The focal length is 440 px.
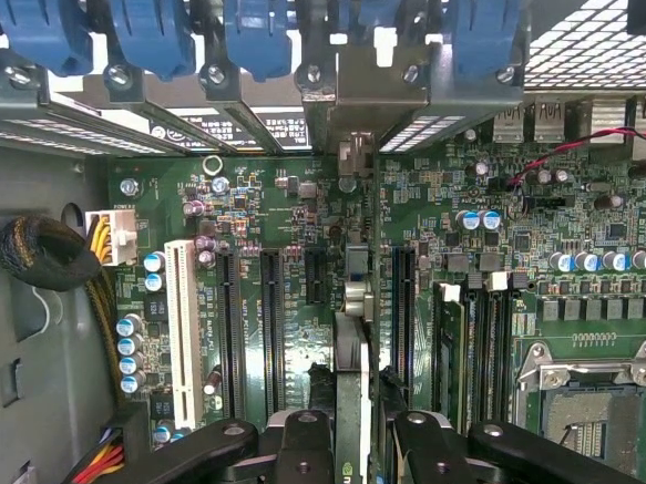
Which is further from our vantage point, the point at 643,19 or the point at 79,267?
the point at 79,267

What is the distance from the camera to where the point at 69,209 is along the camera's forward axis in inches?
7.37

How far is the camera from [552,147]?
0.648ft

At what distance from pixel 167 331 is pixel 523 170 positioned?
0.177 meters

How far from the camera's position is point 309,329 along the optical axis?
0.683 feet

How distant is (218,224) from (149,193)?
0.114 feet

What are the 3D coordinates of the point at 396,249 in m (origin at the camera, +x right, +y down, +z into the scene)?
(0.034, 0.004, 0.203)

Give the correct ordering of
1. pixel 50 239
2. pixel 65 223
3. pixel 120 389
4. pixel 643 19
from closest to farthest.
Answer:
pixel 643 19, pixel 50 239, pixel 65 223, pixel 120 389

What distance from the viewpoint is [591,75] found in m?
0.145

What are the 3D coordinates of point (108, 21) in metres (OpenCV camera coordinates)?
(-0.042, -0.043, 0.086)

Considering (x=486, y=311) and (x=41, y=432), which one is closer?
(x=41, y=432)

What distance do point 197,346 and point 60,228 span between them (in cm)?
7.8

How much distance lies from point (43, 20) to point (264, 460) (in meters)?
0.095

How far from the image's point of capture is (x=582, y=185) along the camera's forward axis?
0.202m

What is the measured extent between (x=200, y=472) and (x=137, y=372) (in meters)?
0.137

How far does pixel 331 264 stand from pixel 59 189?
118 millimetres

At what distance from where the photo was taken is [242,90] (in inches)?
3.70

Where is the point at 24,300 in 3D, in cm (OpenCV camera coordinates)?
(-10.6, 2.1, 15.7)

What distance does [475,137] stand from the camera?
19.6 cm

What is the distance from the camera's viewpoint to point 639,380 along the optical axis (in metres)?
0.206

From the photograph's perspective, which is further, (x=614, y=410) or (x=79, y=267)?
(x=614, y=410)

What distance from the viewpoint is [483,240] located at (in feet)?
0.671

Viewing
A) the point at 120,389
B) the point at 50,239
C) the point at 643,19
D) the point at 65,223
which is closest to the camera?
the point at 643,19
